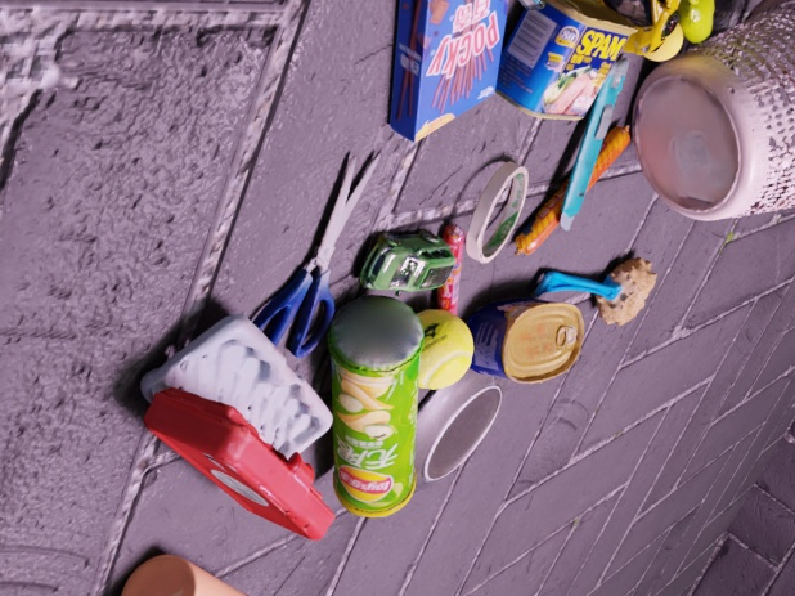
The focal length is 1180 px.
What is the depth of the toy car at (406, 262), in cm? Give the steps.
Edge pixels: (360, 265), (455, 260)
True size parallel to the image plane ≈ 7.2 cm
Apparent size = √((455 − 360)² + (265 − 260)²) = 95 px
Distance from the camera = focal length × true size ÷ apparent size = 1180 × 7.2 ÷ 95 = 89.4 cm
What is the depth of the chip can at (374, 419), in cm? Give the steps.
Edge pixels: (376, 295), (365, 517)
True size parallel to the image plane ≈ 17.6 cm
Apparent size = √((376 − 365)² + (517 − 295)²) = 222 px
Distance from the camera = focal length × true size ÷ apparent size = 1180 × 17.6 ÷ 222 = 93.5 cm
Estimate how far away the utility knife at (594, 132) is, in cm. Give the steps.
Edge pixels: (620, 58), (561, 227)
True size parallel to the image plane ≈ 15.8 cm
Apparent size = √((620 − 561)² + (227 − 58)²) = 179 px
Distance from the camera = focal length × true size ÷ apparent size = 1180 × 15.8 ÷ 179 = 104.2 cm
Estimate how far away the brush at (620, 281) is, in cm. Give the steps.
Edge pixels: (536, 295), (657, 275)
True size parallel to the image plane ≈ 13.0 cm
Apparent size = √((657 − 536)² + (295 − 275)²) = 123 px
Distance from the camera = focal length × true size ÷ apparent size = 1180 × 13.0 ÷ 123 = 124.7 cm
